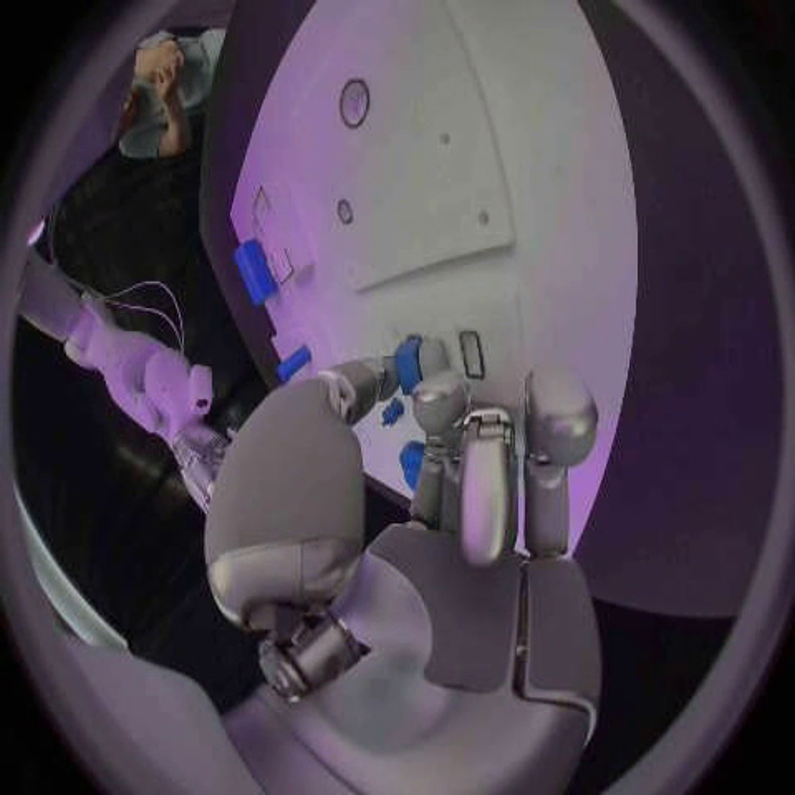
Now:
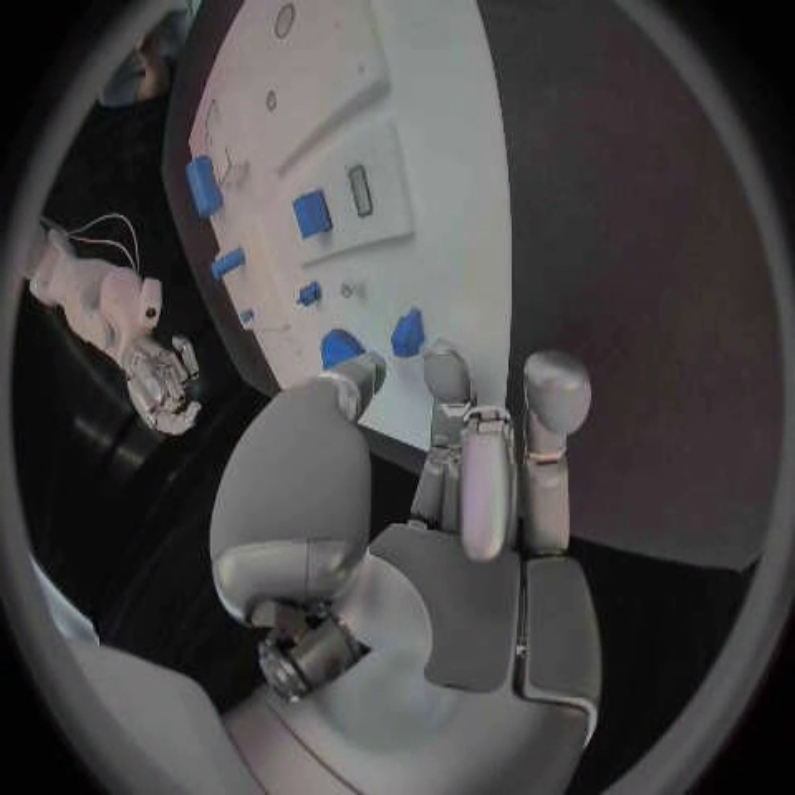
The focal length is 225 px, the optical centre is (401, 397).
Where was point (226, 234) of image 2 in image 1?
[284, 323]
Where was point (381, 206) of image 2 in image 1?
[495, 373]
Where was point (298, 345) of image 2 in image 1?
[371, 438]
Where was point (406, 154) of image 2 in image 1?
[527, 327]
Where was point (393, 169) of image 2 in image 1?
[513, 343]
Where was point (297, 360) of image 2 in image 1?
[366, 447]
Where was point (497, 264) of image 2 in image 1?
[600, 438]
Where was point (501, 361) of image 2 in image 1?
[586, 500]
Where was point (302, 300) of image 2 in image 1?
[388, 423]
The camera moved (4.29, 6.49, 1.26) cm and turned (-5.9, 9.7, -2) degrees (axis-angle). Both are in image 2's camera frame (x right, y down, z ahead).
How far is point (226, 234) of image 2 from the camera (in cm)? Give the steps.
In image 1: (284, 323)
Lens distortion: too large to triangulate
Depth by eye: about 21.7 cm
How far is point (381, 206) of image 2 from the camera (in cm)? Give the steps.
In image 1: (495, 373)
Lens distortion: too large to triangulate
Depth by eye: about 10.9 cm
